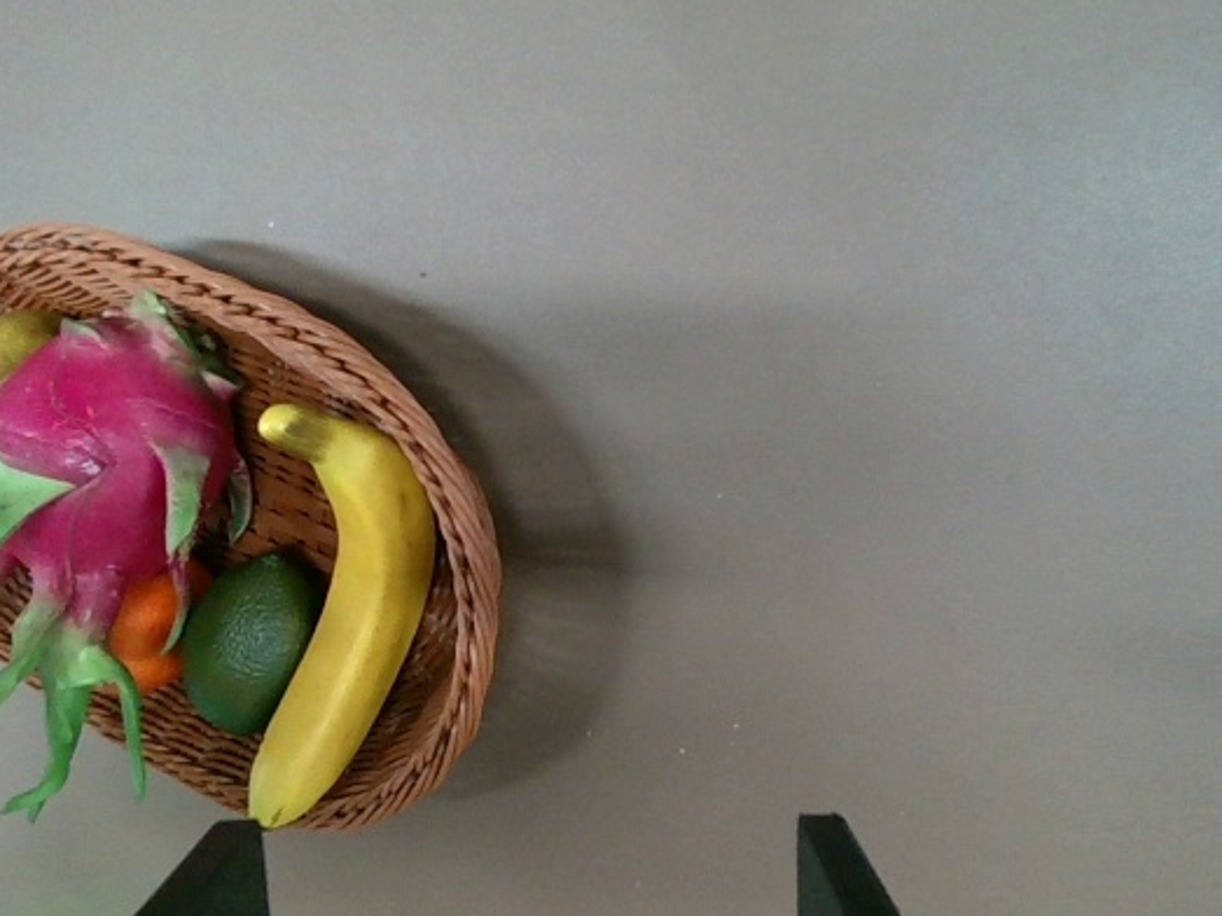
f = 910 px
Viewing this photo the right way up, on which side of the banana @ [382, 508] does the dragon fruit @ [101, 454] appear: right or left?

left

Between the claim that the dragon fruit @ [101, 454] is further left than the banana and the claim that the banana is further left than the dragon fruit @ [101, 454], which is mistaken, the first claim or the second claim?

the second claim

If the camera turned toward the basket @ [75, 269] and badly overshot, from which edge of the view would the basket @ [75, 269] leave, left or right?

right

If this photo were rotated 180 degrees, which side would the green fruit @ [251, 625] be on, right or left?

right

